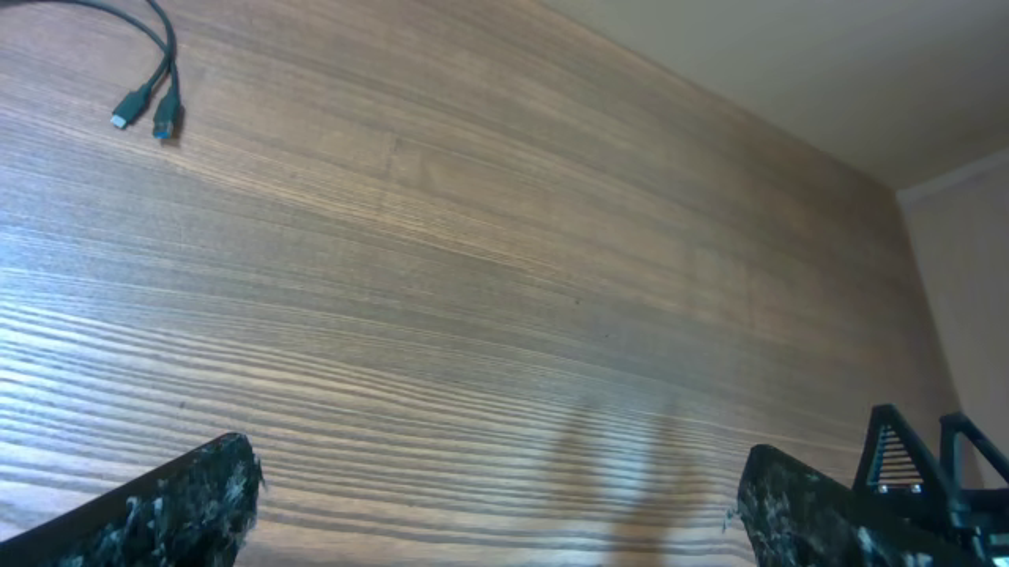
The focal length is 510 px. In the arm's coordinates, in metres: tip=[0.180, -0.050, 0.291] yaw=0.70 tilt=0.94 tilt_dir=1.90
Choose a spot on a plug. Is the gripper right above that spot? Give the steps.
Plug: at (131, 107)
Going straight down, the gripper lands at: (304, 487)
Offset right in the picture ≈ -0.163 m
Offset up in the picture ≈ 0.259 m
Picture right, in the arm's axes = (cos(yaw), sin(yaw)) = (cos(0.70), sin(0.70)) = (0.765, 0.644)
Picture up, in the arm's axes = (-sin(yaw), cos(yaw)) = (-0.644, 0.765)
Move = offset right × picture right + offset up × picture up = -0.163 × (0.765, 0.644) + 0.259 × (-0.644, 0.765) = (-0.291, 0.093) m
New position = tip + move = (0.180, -0.050) + (-0.291, 0.093) = (-0.111, 0.043) m
Distance to move = √((-0.291)² + 0.093²) = 0.305 m
Lined up (within 0.02 m)? 0.305 ≥ 0.02, so no
